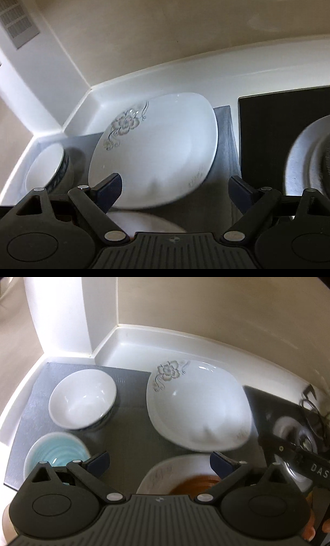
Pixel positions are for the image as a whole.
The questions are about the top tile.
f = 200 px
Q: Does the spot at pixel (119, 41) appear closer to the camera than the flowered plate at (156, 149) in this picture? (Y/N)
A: N
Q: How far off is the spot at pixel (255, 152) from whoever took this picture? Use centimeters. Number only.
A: 24
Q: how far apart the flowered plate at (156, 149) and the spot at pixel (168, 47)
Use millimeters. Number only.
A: 209
